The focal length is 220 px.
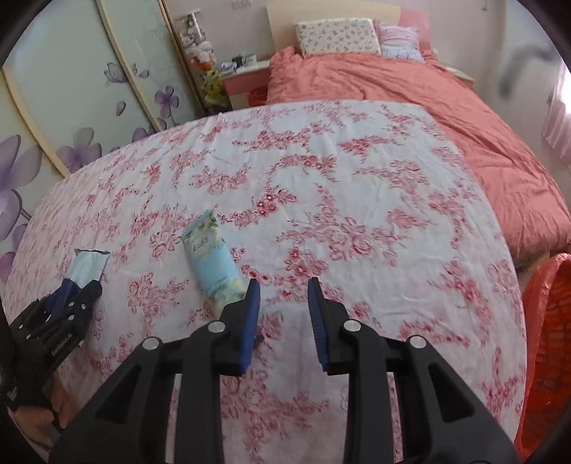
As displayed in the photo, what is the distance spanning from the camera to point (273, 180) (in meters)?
0.201

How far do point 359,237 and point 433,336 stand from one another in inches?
3.56

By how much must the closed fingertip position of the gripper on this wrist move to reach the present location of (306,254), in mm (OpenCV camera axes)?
(15, -21, 26)

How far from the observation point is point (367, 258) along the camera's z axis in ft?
0.479

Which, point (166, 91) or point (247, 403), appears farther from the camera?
point (166, 91)

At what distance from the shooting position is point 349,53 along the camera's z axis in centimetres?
124.9

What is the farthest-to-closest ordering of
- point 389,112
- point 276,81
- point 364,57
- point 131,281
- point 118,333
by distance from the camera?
point 364,57 > point 276,81 > point 389,112 > point 131,281 > point 118,333

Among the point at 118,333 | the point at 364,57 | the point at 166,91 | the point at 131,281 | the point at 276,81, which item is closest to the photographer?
the point at 118,333

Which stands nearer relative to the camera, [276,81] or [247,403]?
[247,403]

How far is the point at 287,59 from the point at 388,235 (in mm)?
1684

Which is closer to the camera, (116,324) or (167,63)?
(116,324)

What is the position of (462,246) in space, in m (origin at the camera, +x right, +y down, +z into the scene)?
(0.145, 0.011, 0.134)

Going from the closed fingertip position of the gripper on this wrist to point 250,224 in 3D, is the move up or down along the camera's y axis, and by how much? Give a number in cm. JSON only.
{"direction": "up", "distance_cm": 4.4}

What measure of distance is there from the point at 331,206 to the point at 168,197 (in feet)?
0.566

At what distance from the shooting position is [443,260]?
5.22 inches

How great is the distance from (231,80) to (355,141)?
1796 mm

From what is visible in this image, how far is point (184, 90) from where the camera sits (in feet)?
5.323

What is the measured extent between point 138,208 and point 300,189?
7.52 inches

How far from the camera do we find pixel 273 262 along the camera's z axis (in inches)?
6.14

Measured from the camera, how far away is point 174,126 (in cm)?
153.7

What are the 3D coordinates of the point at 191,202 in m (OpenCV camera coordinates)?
(-0.093, -0.031, 0.205)

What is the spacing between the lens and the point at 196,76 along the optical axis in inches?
63.86

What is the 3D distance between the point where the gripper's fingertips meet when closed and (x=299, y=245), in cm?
4.3

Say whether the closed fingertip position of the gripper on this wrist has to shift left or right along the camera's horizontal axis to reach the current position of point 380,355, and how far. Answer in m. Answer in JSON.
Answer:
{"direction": "right", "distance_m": 0.032}

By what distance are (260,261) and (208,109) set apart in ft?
7.547

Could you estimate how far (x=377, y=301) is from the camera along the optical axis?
5.06 inches

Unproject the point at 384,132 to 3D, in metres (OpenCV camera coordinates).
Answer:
(0.120, -0.120, 0.222)
